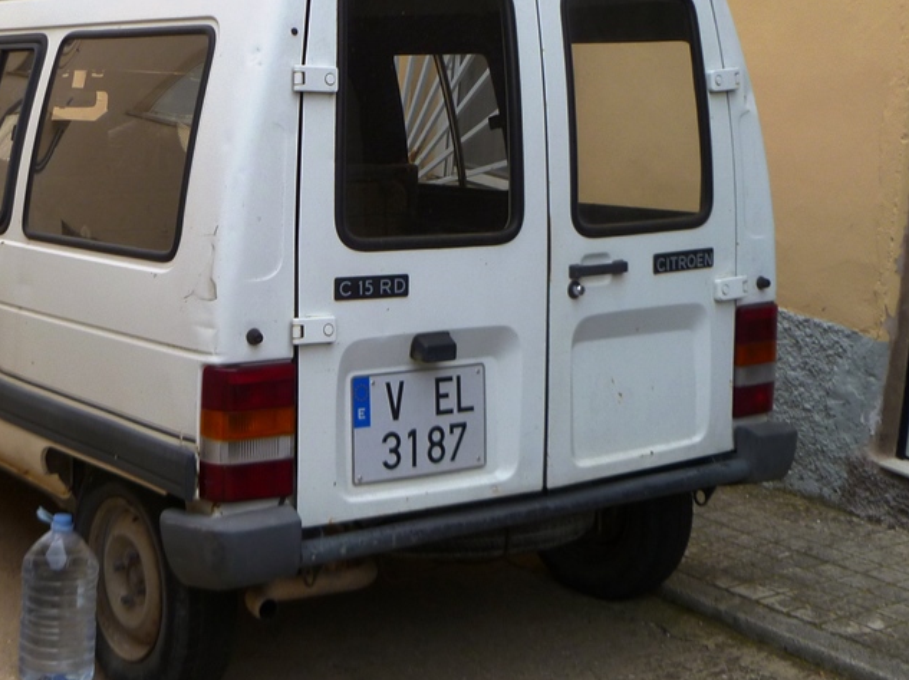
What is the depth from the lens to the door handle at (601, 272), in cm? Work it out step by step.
Opposite edges: (567, 293), (627, 262)
Physical size across the view ≈ 14.7 cm
Size in pixels = √((627 − 567)² + (293 − 262)²) = 68 px
Focal length ≈ 1360 px
Depth = focal length × physical size ÷ size in pixels = 1360 × 14.7 ÷ 68 = 294.0 cm
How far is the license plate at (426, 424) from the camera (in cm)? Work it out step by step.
Opposite edges: (350, 424), (486, 424)
Physical size across the view ≈ 27.7 cm
Size in pixels = 486 − 350 = 136 px
Depth = focal length × physical size ÷ size in pixels = 1360 × 27.7 ÷ 136 = 277.0 cm
